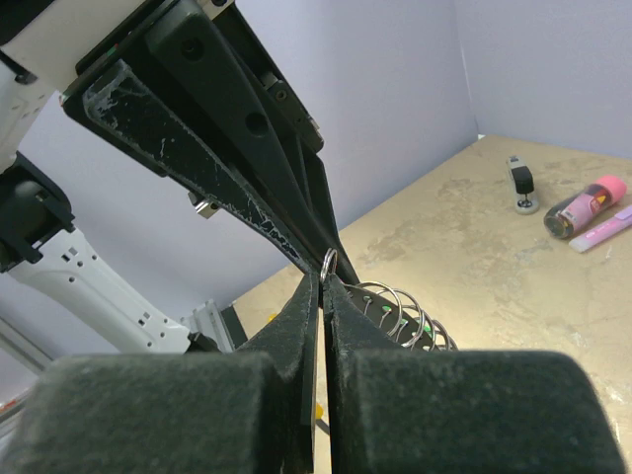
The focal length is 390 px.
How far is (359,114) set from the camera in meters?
0.802

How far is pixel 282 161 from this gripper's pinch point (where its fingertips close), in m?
0.050

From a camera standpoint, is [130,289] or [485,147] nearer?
[130,289]

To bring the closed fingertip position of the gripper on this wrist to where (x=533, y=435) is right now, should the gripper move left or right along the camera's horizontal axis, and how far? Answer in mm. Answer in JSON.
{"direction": "right", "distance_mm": 18}

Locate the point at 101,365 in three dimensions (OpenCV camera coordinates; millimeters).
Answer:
(-20, 11, 34)

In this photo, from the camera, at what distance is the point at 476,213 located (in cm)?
70.6

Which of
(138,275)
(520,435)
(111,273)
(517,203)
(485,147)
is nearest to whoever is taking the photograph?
(520,435)

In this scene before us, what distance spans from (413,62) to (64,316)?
846 mm

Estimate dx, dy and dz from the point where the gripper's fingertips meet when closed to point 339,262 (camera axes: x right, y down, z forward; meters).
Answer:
(0.008, -0.008, 0.012)

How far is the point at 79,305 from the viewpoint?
408 millimetres

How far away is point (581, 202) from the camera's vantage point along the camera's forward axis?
56.0cm

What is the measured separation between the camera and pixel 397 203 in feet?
2.750

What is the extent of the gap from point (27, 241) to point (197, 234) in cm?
37.9

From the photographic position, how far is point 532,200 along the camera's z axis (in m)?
0.654

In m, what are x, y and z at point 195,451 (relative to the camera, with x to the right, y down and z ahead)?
(-0.010, 0.016, 0.030)

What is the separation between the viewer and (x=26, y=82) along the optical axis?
0.232m

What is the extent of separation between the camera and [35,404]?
0.032m

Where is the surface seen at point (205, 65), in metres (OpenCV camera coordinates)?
(-0.040, -0.060, 0.131)

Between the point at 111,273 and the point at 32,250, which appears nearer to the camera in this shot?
the point at 32,250

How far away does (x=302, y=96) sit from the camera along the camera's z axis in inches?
29.00

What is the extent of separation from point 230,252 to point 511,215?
1.743ft

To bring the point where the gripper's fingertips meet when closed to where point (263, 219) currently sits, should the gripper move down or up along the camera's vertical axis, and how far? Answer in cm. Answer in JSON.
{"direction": "up", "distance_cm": 2.5}

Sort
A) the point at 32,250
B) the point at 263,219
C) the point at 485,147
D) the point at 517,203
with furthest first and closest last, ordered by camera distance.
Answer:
1. the point at 485,147
2. the point at 517,203
3. the point at 32,250
4. the point at 263,219

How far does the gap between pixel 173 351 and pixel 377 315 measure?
38.8 centimetres

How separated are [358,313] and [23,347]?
0.791 metres

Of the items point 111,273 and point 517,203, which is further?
point 517,203

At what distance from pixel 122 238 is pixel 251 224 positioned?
63.0cm
